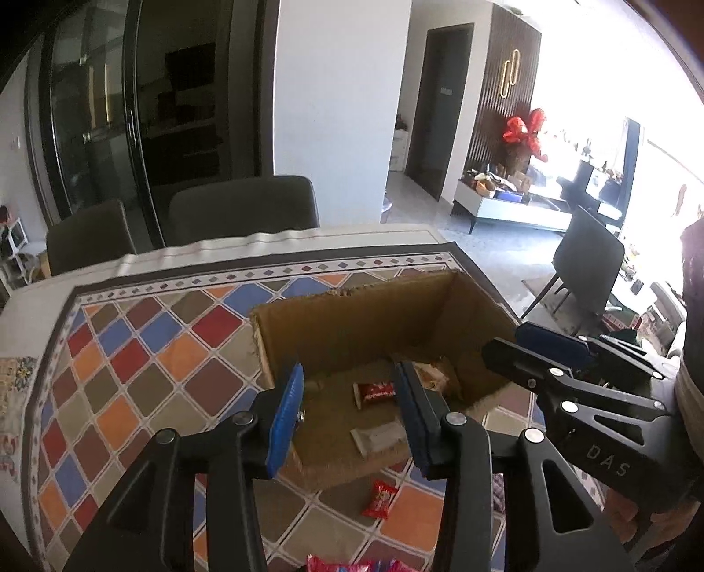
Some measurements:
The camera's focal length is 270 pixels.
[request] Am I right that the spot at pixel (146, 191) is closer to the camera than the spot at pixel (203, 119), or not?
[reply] yes
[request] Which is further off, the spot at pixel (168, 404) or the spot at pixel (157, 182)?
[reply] The spot at pixel (157, 182).
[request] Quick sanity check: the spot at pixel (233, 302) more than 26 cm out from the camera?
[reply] yes
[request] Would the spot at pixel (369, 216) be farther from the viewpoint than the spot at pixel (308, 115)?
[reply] yes
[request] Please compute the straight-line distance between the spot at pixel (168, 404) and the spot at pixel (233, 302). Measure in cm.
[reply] My estimate is 20.5 cm.
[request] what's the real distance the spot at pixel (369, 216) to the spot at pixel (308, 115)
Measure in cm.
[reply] My estimate is 67.6 cm.
